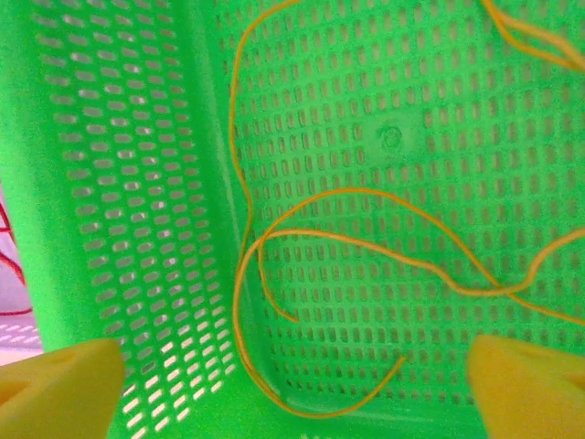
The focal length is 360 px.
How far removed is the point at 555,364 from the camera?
0.239ft

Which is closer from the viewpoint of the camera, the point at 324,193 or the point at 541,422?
the point at 541,422

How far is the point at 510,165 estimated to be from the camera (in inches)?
6.11

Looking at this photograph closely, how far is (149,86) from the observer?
0.171 metres

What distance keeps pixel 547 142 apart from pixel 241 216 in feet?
0.488

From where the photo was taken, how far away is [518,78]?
148 millimetres

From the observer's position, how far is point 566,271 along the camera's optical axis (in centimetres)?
15.4

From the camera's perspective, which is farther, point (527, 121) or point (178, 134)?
point (178, 134)

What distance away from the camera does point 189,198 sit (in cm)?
18.9

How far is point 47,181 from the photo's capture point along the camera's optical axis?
13.3 centimetres

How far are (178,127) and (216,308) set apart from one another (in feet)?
0.327

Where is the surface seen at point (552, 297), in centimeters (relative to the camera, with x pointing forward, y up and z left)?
(15.8, -3.4, -11.7)

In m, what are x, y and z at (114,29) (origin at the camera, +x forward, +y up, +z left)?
(0.157, 0.085, 0.077)

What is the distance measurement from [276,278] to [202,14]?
0.489 ft

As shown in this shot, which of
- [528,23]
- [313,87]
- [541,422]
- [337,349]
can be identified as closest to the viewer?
[541,422]

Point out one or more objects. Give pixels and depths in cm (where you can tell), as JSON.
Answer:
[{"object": "loose orange-yellow cables", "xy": [364, 191]}, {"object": "green basket", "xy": [82, 183], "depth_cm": 14.2}]

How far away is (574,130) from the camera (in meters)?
0.145

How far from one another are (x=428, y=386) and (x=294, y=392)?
77 mm
